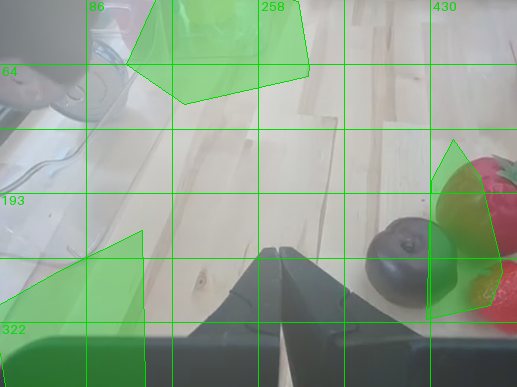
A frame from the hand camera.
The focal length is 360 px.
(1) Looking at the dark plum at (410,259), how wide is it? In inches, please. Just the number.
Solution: 2.2
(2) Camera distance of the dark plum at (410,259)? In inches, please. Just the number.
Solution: 8.7
